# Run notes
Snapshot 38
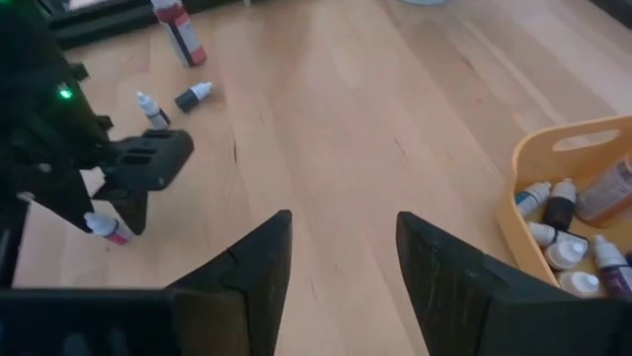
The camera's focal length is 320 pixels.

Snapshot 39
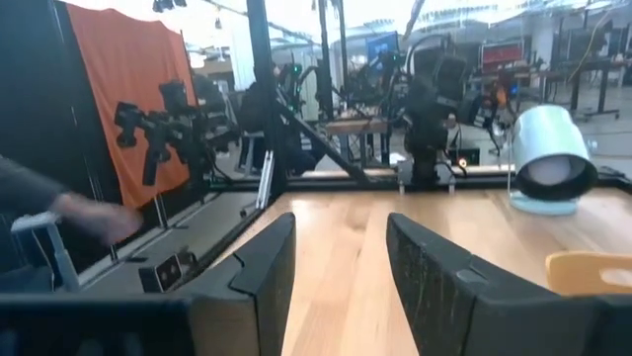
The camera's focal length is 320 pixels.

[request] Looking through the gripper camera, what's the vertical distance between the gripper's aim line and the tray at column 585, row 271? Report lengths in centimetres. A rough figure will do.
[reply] Relative to where the jaws point in the wrist view, the tray at column 585, row 271 is 13 centimetres down.
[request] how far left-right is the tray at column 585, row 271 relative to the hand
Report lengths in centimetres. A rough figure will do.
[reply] The lateral shift required before the jaws line up with the tray at column 585, row 271 is 24 centimetres right.
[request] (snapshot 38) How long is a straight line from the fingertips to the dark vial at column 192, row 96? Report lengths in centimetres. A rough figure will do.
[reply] From the end effector fingertips to the dark vial at column 192, row 96 it is 33 centimetres.
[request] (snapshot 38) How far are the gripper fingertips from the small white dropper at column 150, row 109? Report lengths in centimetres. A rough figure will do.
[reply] The gap between the jaw tips and the small white dropper at column 150, row 109 is about 32 centimetres.
